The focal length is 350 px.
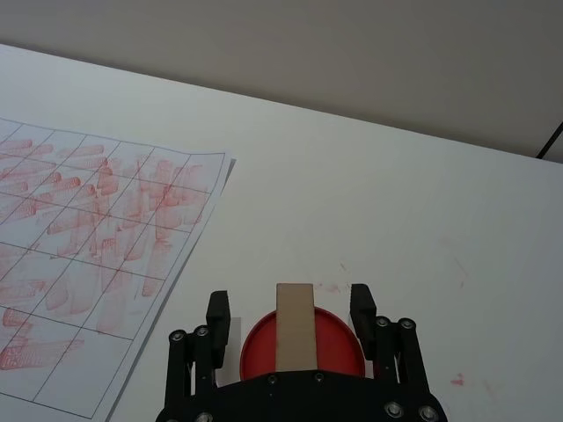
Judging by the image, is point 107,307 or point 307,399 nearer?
point 307,399

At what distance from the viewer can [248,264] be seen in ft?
0.752

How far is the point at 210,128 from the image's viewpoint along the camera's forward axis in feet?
1.005

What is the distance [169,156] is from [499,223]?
256 millimetres

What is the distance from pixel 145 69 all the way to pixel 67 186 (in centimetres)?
18.5

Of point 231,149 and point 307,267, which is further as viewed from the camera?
point 231,149

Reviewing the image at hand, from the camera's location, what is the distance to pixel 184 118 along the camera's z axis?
1.031ft

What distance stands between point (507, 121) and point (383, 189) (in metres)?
0.122

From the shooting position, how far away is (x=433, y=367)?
190 millimetres

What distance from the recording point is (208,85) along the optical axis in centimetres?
37.1

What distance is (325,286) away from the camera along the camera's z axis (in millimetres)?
219

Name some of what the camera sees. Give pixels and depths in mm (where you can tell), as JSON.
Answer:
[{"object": "gridded sheet", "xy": [79, 238], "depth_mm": 240}, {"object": "block", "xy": [290, 312]}]

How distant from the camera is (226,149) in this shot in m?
0.291

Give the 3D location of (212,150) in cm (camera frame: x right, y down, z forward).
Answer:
(-5.8, -5.1, 29.0)

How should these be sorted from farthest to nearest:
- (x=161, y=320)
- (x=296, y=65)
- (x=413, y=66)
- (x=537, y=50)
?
(x=296, y=65), (x=413, y=66), (x=537, y=50), (x=161, y=320)

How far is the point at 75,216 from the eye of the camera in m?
0.251

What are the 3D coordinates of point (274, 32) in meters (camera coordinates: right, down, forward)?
(-0.007, -0.157, 0.302)

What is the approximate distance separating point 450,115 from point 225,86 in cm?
22.1
